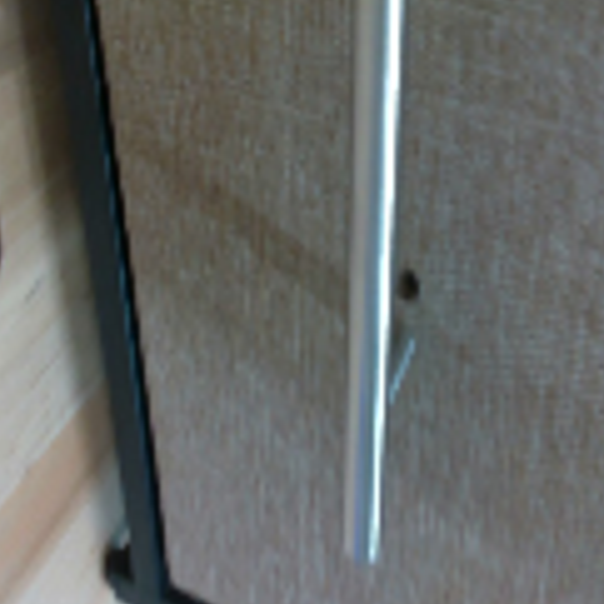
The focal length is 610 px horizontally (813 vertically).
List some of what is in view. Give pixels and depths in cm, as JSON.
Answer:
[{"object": "drawer", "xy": [232, 292], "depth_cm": 19.8}]

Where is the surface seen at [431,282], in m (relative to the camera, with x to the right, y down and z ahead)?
(0.035, -0.004, 0.168)

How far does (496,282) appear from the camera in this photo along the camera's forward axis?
0.16 metres

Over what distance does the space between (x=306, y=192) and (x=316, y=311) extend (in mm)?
29

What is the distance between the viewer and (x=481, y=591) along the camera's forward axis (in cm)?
19.7

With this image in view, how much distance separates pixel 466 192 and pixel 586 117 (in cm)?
2.9

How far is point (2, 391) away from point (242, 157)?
0.11m

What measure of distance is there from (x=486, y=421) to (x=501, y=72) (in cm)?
7.3

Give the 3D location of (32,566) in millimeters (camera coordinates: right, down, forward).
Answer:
(-106, 78, 244)

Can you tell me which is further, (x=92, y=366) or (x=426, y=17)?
(x=92, y=366)

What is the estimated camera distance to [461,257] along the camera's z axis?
162mm

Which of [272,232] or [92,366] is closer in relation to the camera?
[272,232]

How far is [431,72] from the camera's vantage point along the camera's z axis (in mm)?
150

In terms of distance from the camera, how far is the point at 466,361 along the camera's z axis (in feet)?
0.56

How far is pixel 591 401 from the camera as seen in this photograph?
0.16 metres

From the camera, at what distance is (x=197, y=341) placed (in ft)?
0.70

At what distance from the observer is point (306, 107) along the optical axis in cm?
16.5
